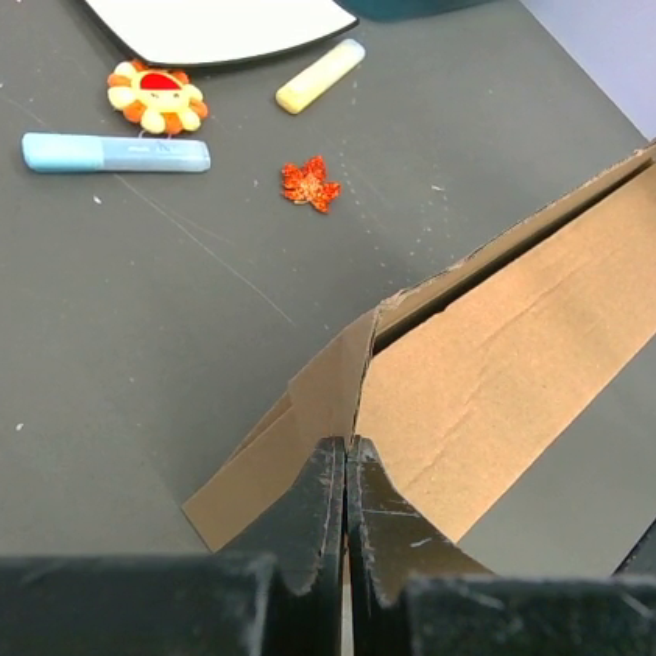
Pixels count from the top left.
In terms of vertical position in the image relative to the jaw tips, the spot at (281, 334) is further up.
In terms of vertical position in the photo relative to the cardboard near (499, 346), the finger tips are further down.
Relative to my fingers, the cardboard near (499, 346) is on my right.
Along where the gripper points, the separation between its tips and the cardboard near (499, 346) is 63 mm.
